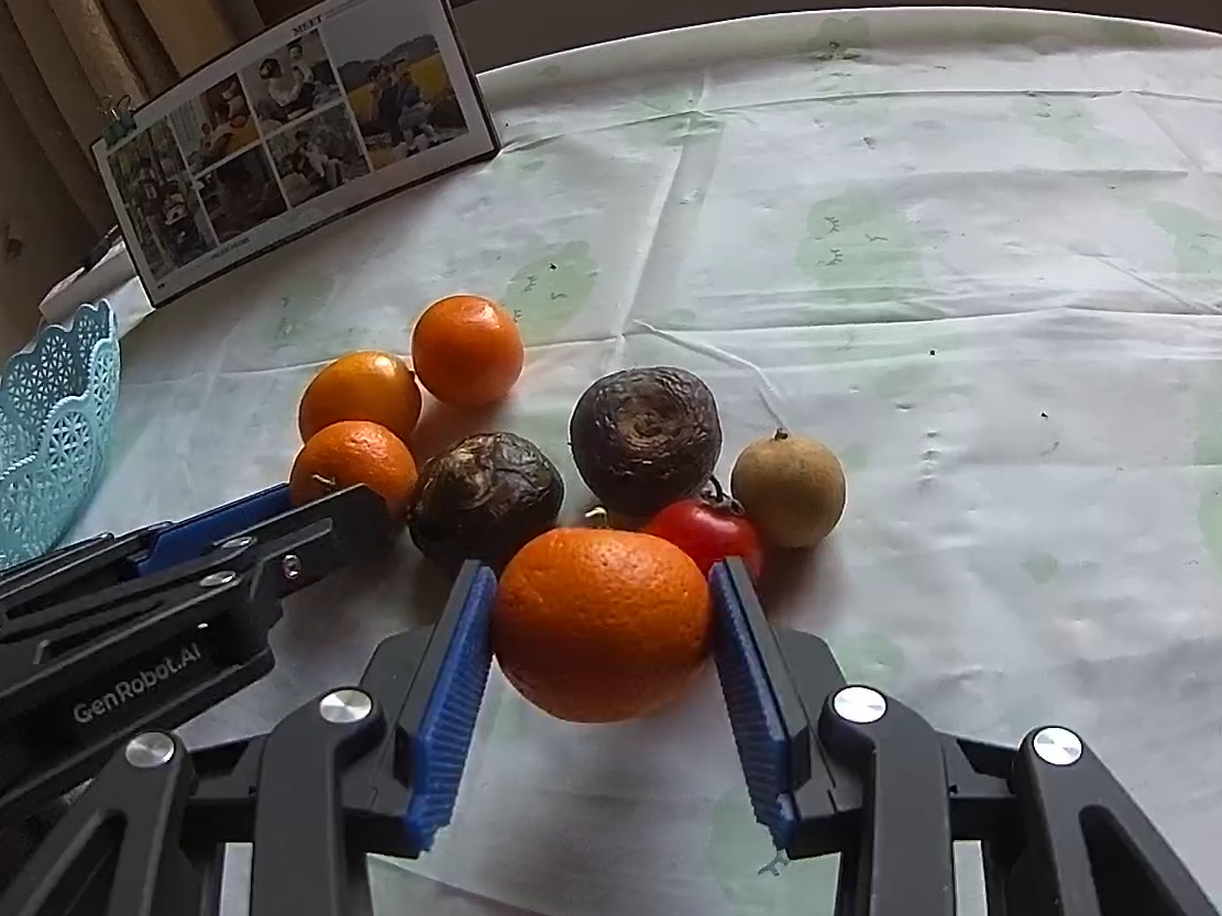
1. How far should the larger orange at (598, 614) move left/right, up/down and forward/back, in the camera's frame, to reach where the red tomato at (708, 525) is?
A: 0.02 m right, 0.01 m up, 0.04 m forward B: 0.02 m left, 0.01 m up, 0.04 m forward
A
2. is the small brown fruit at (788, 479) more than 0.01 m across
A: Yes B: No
A
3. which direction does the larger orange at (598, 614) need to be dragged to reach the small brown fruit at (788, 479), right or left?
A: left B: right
B
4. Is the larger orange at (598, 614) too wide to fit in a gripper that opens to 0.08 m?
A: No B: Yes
A
